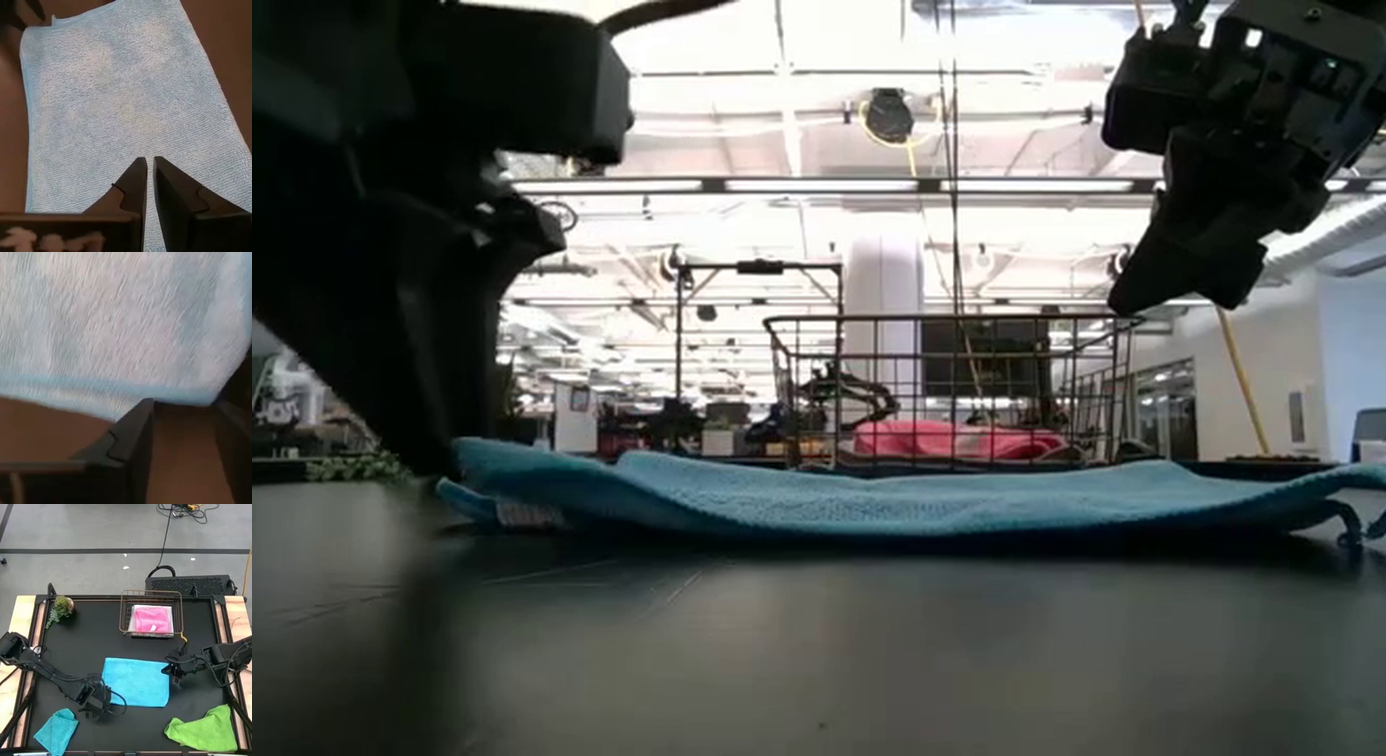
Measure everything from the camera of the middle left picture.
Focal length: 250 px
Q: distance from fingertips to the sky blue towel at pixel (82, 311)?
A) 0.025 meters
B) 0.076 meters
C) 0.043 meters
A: B)
